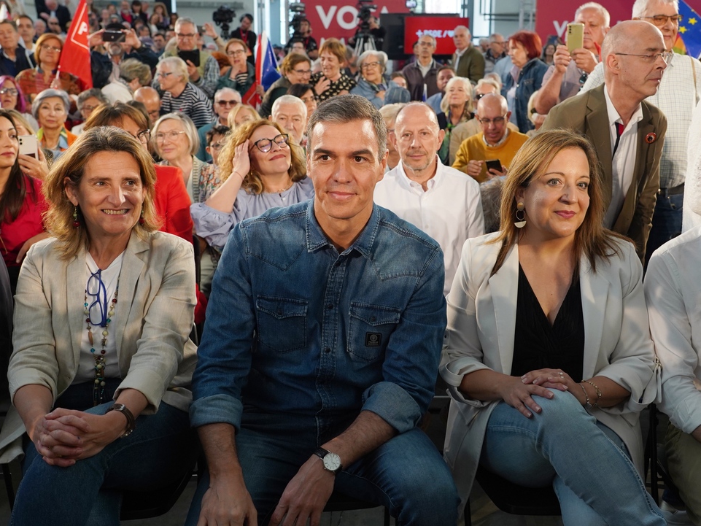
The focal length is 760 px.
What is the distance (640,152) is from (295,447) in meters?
2.11

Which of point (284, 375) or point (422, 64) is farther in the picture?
point (422, 64)

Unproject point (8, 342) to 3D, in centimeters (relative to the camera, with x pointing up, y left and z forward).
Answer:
(-24, 104, 236)

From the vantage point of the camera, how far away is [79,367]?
2.38 m

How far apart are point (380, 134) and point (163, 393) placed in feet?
3.24

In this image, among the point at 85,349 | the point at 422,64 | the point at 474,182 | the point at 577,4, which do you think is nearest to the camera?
the point at 85,349

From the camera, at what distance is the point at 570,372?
2.35 m

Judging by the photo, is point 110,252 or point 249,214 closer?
point 110,252

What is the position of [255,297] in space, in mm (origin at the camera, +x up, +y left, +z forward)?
(-99, 273, 2216)

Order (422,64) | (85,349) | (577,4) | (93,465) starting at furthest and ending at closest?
(577,4)
(422,64)
(85,349)
(93,465)

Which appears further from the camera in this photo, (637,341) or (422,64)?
(422,64)

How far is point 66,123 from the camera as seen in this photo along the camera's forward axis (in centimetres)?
695

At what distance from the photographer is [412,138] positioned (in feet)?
12.5

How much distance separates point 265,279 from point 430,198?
1.66 meters

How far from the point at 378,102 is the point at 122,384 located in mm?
5690

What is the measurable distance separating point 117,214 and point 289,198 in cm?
178

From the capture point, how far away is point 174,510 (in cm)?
293

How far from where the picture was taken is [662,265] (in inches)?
92.2

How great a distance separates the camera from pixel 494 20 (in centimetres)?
1956

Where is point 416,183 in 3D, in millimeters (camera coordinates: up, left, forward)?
(394, -329, 3781)

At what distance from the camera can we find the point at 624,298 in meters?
2.35

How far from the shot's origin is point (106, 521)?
2.04 meters

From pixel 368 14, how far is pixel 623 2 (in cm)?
482
